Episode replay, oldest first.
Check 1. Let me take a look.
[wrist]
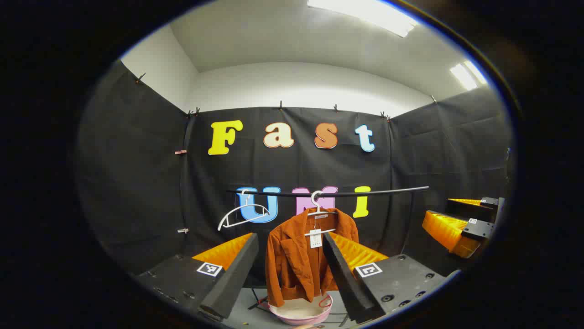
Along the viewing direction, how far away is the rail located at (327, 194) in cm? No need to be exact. 52
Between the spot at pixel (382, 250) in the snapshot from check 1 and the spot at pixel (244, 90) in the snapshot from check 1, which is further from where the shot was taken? spot at pixel (244, 90) in the snapshot from check 1
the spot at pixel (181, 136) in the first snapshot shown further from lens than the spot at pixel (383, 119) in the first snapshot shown No
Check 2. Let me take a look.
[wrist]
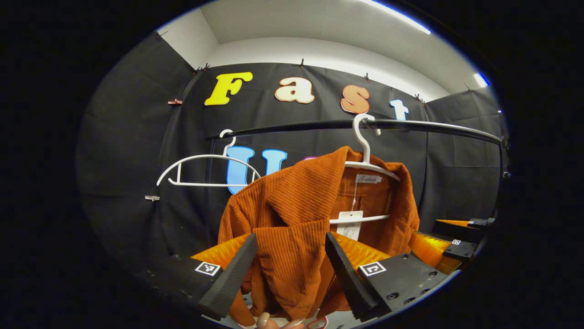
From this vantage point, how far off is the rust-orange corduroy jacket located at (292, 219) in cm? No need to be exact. 16
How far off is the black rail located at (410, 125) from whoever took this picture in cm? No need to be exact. 16
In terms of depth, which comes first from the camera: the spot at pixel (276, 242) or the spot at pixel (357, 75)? spot at pixel (276, 242)
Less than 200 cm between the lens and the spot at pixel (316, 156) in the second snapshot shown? Yes
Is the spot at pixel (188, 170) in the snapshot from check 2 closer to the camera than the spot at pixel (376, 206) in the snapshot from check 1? Yes
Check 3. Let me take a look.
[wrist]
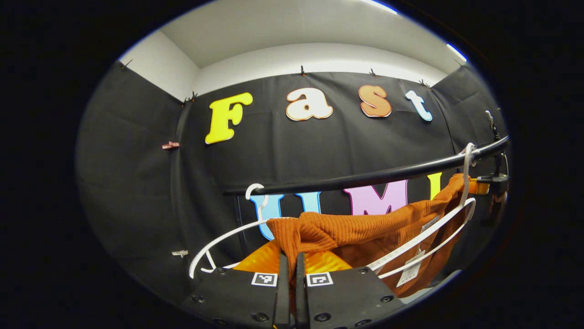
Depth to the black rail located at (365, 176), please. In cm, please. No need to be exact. 17
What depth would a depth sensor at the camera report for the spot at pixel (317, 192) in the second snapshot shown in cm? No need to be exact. 17
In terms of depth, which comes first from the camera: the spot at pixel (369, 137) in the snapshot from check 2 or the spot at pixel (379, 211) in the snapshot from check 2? spot at pixel (379, 211) in the snapshot from check 2
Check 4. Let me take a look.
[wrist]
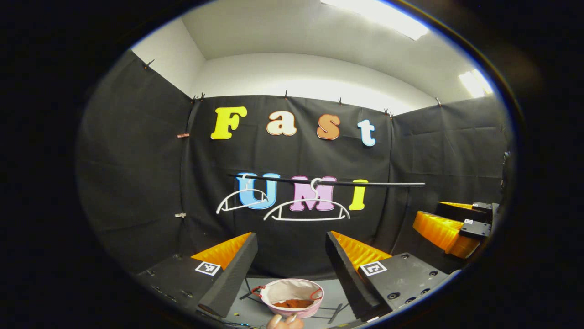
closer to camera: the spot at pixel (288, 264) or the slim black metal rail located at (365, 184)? slim black metal rail located at (365, 184)
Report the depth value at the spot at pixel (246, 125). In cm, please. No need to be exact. 107
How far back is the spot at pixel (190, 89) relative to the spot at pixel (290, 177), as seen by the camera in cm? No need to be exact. 23
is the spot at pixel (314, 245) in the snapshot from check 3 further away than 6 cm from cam Yes
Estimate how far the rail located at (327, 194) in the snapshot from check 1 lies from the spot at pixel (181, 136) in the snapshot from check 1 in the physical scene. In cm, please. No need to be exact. 125
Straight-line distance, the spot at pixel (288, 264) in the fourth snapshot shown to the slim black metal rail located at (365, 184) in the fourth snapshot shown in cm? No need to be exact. 107
